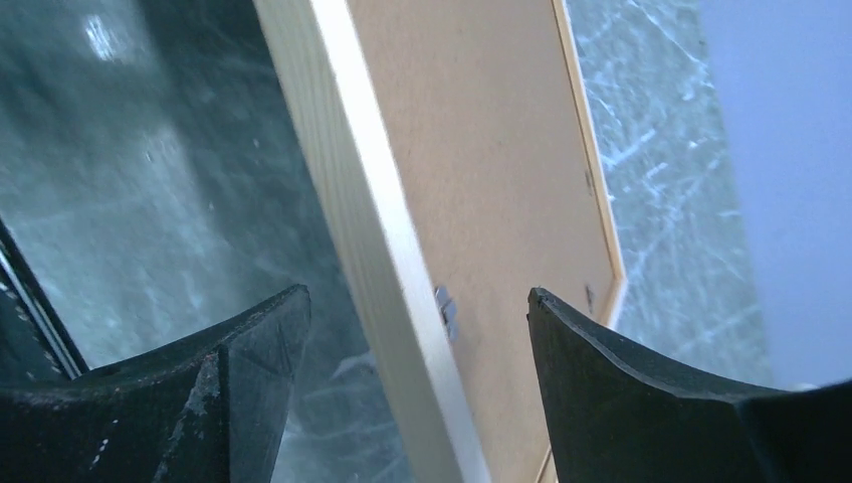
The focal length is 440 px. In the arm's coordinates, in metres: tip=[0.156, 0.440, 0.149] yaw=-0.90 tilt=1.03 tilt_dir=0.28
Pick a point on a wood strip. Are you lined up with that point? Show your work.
Wood strip: at (308, 29)
Going straight down, the gripper lands at: (417, 294)
Offset right in the picture ≈ -0.041 m
Offset up in the picture ≈ 0.075 m
Picture right, in the arm's axes = (cos(yaw), sin(yaw)) = (cos(-0.90), sin(-0.90)) = (0.622, -0.783)
Picture up, in the arm's axes = (-sin(yaw), cos(yaw)) = (0.783, 0.622)
Move = offset right × picture right + offset up × picture up = -0.041 × (0.622, -0.783) + 0.075 × (0.783, 0.622) = (0.033, 0.079) m
New position = tip + move = (0.156, 0.440) + (0.033, 0.079) = (0.189, 0.519) m
Distance to move = √(0.033² + 0.079²) = 0.086 m
Lined up (within 0.02 m)? 0.086 ≥ 0.02, so no
